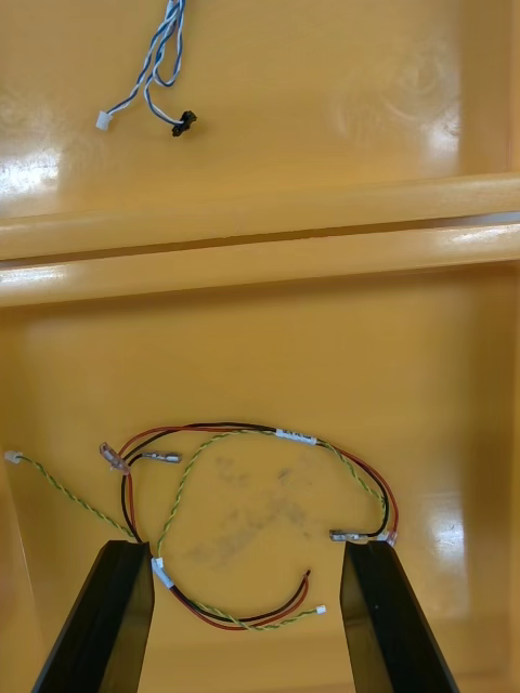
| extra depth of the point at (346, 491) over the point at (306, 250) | 3.6 inches |
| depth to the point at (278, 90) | 8.4 inches |
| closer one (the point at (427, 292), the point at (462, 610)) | The point at (427, 292) |
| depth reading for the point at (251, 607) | 10.6 inches |
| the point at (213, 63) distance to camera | 8.3 inches |
